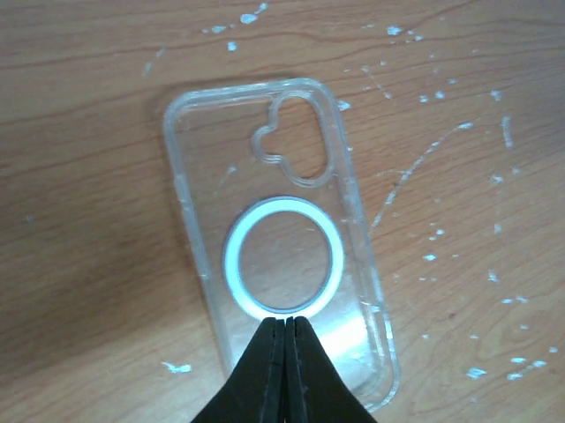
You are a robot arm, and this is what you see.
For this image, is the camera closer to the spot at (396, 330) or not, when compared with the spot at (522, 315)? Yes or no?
Yes.
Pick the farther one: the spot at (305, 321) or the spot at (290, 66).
The spot at (290, 66).
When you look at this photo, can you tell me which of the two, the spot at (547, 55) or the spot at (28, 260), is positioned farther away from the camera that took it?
The spot at (547, 55).
